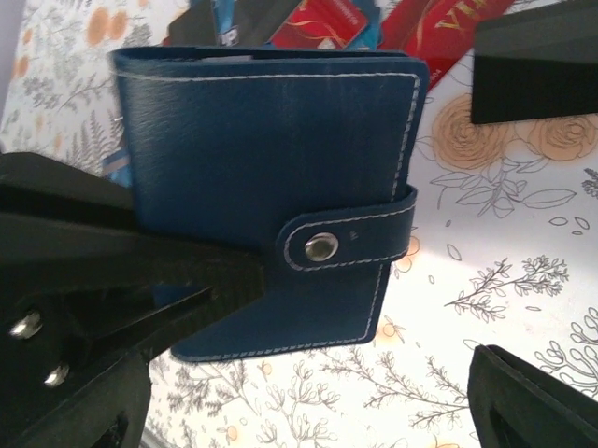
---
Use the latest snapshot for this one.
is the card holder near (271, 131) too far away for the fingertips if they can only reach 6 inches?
No
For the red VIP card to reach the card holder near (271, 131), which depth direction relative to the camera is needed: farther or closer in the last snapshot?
closer
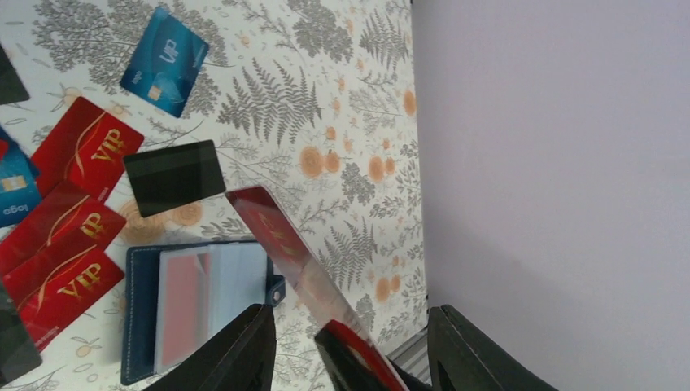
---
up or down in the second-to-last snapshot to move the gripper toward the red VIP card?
up
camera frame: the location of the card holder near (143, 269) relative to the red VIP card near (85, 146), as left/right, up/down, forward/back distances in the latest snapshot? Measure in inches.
right 1.6; down 3.7; forward 0.3
